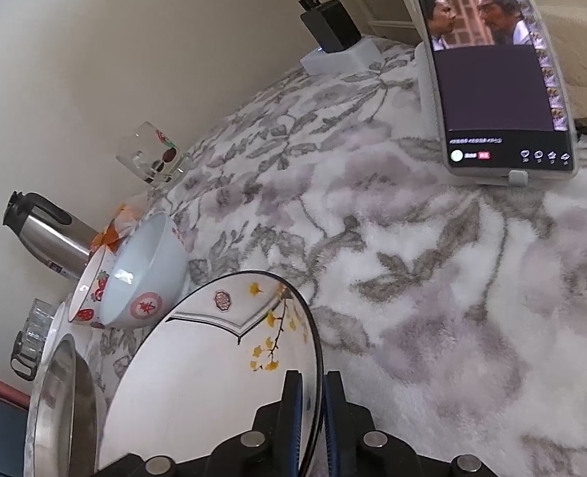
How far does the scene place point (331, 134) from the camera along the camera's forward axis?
265 mm

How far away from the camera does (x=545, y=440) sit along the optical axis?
62 mm

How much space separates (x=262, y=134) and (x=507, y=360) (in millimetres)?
343

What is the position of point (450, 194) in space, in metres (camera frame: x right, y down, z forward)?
(0.084, -0.027, 0.150)

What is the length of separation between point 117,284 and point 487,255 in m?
0.313

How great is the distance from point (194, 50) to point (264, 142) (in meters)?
0.324

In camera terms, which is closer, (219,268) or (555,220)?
(555,220)

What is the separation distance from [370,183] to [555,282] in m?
0.128

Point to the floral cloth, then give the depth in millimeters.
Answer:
(501, 346), 95 millimeters

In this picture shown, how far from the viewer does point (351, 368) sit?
12.9cm

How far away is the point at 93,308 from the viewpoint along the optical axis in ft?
0.988

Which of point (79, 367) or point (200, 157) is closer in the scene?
point (79, 367)

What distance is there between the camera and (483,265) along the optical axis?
4.70 inches

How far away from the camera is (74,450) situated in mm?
144

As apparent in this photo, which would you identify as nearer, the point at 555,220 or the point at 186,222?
the point at 555,220

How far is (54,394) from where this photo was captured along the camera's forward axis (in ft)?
0.900

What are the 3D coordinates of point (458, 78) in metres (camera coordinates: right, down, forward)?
(0.087, -0.094, 0.135)

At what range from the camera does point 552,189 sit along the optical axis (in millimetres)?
114
